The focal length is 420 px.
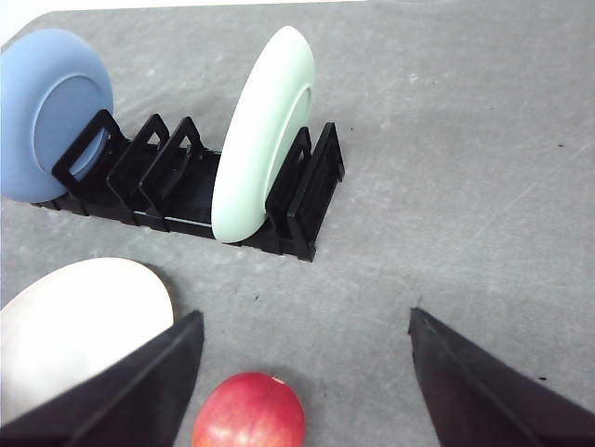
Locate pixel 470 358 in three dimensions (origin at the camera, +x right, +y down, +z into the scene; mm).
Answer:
(37, 30, 94)

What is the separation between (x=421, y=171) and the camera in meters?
0.461

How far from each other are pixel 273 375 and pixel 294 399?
0.060 m

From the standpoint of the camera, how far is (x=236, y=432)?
278 millimetres

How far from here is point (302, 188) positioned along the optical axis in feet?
1.238

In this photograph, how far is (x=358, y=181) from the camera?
0.472 metres

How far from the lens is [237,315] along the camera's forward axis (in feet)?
1.342

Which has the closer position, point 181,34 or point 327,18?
point 327,18

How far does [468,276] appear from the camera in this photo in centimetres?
38.1

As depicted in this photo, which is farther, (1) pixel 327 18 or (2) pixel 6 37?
(2) pixel 6 37

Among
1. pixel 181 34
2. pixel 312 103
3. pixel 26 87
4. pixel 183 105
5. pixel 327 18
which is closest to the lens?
pixel 26 87

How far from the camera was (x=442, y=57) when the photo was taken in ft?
1.844

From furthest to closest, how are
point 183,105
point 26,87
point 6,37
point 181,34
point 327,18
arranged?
point 6,37, point 181,34, point 327,18, point 183,105, point 26,87

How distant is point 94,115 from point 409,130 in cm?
38.0

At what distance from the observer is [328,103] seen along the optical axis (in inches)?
21.96

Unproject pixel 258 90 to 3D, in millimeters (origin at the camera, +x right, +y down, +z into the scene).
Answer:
(-33, -92, 295)

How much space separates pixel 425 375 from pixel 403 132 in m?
0.424

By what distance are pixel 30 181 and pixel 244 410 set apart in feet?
1.159

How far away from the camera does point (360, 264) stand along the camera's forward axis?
1.351ft

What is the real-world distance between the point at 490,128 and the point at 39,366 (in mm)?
537

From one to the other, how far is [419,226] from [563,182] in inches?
5.75

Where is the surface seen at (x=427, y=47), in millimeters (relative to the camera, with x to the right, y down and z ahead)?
(167, -239, 580)

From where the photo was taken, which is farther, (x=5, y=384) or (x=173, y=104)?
(x=173, y=104)
